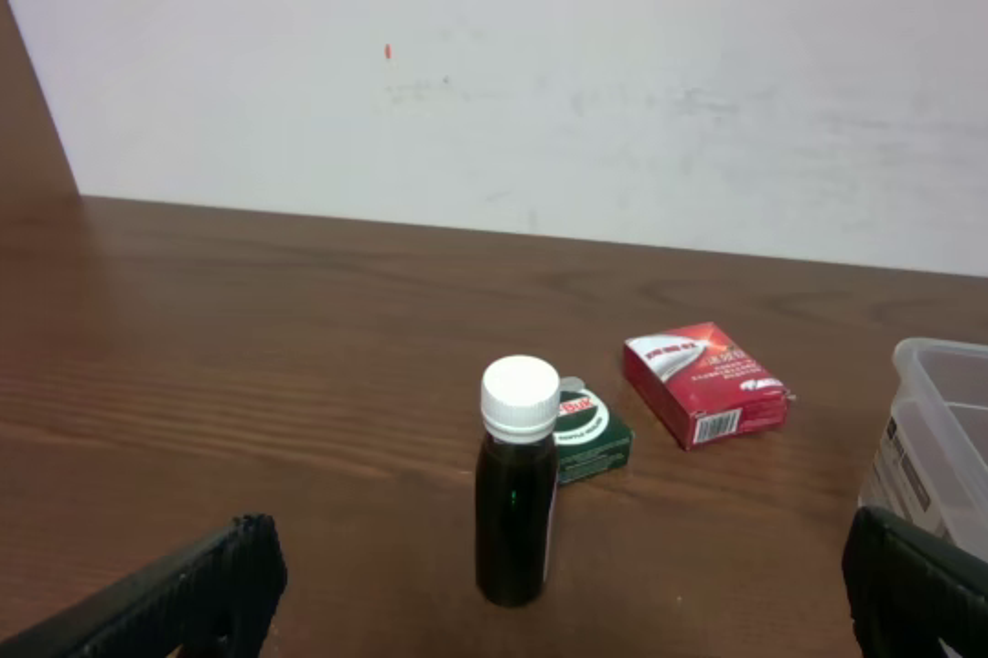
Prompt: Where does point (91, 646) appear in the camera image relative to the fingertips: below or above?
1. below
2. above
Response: 1

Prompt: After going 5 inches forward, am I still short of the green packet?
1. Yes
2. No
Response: 1

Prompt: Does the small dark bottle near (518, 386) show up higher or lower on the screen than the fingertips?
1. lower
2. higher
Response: 2

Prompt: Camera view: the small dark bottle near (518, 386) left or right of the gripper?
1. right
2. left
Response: 2

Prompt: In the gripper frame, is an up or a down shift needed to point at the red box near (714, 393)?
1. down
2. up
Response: 1

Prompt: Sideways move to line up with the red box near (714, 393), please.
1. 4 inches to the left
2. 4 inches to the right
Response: 2

